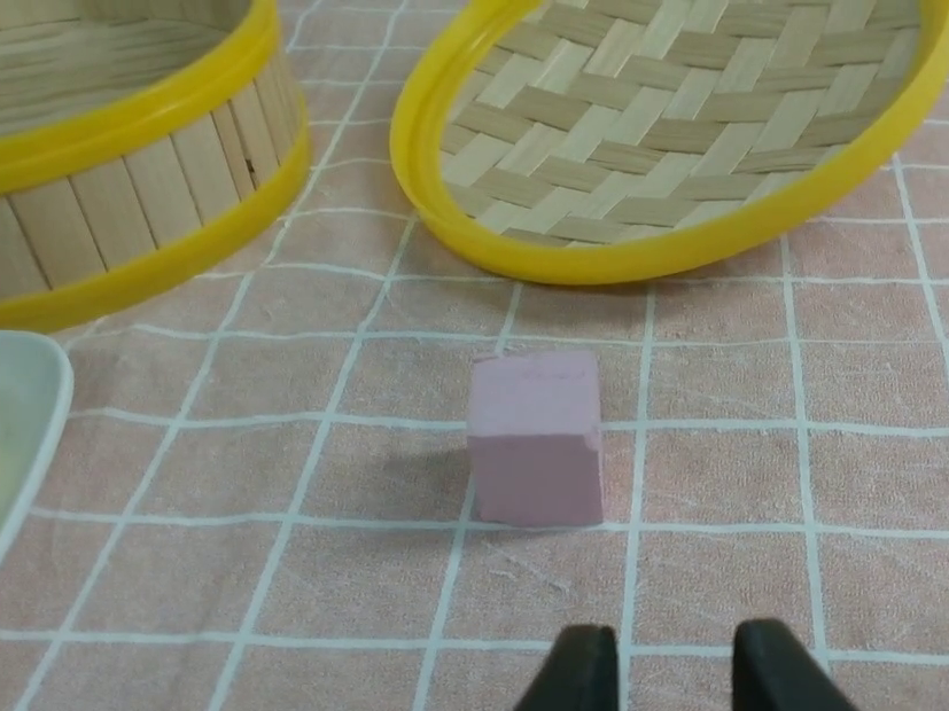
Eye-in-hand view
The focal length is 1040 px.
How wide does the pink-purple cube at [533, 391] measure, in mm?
35 mm
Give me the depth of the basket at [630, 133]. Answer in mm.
The depth is 427 mm.
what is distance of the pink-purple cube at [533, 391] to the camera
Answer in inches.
11.1 in.
